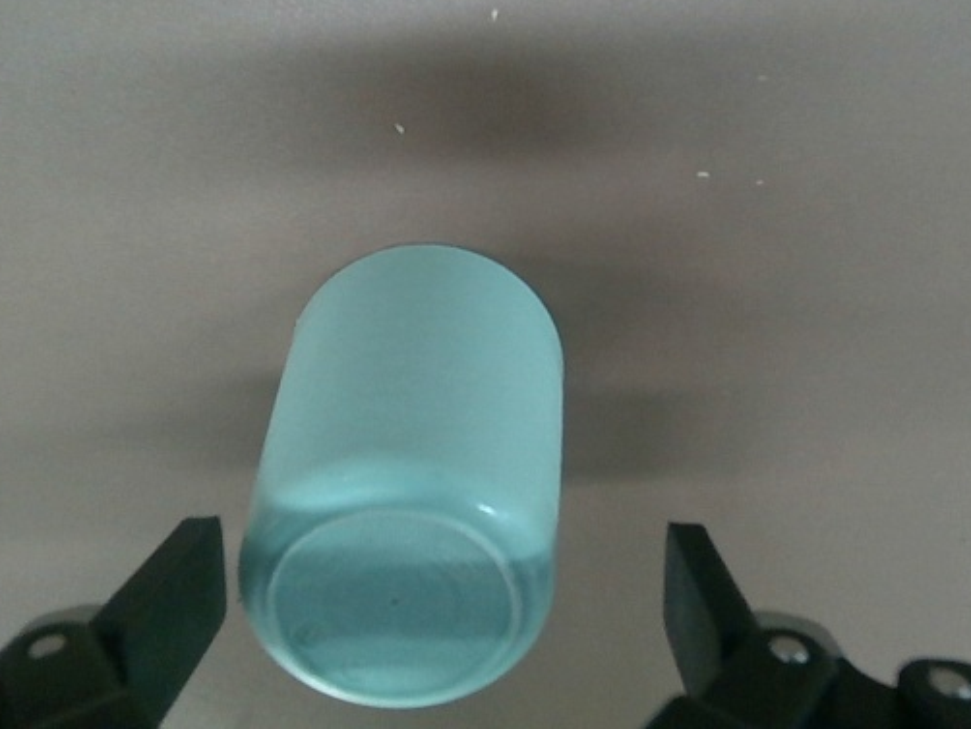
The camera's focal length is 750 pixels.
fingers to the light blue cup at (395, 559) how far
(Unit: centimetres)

3.9 centimetres

